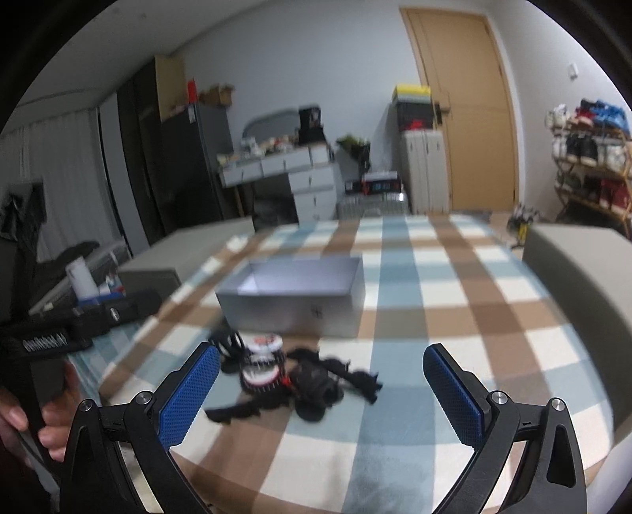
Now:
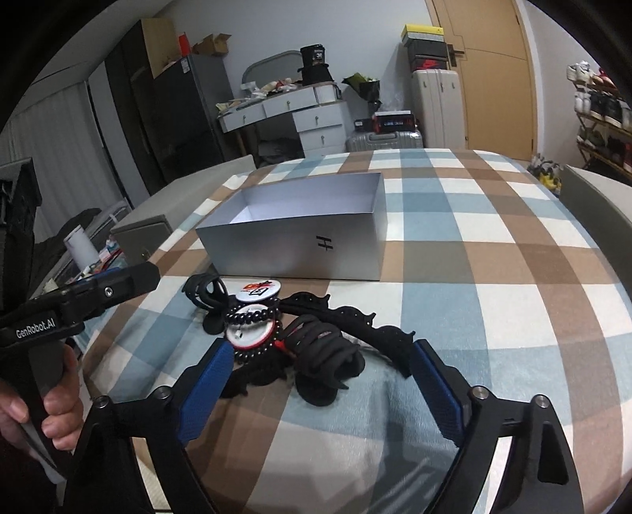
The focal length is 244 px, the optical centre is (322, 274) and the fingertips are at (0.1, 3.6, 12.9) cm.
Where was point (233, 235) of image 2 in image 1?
[243, 300]
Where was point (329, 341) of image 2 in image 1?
[319, 375]
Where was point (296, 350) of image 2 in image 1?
[295, 383]
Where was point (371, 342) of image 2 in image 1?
[348, 379]
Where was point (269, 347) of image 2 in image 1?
[276, 385]
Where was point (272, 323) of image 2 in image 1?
[278, 368]
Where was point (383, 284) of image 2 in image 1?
[359, 341]
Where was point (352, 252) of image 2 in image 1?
[336, 318]
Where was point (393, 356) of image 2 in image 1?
[363, 390]
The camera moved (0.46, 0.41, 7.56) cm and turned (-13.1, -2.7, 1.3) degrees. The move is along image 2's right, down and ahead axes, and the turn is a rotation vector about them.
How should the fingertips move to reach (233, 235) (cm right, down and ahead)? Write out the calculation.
In image 1: (243, 300)
Lens distortion: too large to triangulate
Depth: about 21.6 cm
Right of the camera: about -8.4 cm
Down from the camera: about -3.7 cm
Offset = (right, down, depth) - fingertips = (-8.4, -3.7, 21.6) - (0.1, 3.6, 12.9) = (-8.5, -7.3, 8.7) cm
Between the fingers? no
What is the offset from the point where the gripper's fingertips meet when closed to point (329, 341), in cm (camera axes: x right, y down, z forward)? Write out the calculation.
In image 1: (319, 375)
Lens distortion: too large to triangulate
Depth: about 12.3 cm
Right of the camera = (x - centre x) * depth / focal length = (329 - 322) * 12.3 / 244 = 0.4 cm
Down from the camera = (y - centre y) * depth / focal length = (341 - 274) * 12.3 / 244 = 3.4 cm
Offset = (right, down, depth) - fingertips = (0.4, 3.4, 12.3) - (0.1, 3.6, 12.9) = (0.3, -0.2, -0.6) cm
Between the fingers? yes
